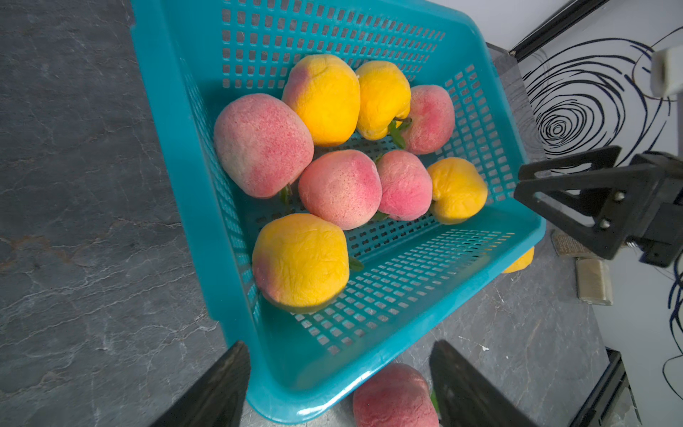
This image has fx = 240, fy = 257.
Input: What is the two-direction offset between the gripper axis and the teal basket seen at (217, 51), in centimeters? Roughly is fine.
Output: Left 10 centimeters / up 11 centimeters.
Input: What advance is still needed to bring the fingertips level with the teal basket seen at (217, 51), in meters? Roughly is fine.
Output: Approximately 0.16 meters.
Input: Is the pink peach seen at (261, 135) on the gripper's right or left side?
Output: Left.
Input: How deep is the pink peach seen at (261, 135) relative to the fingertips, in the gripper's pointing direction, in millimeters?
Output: Approximately 106 millimeters.
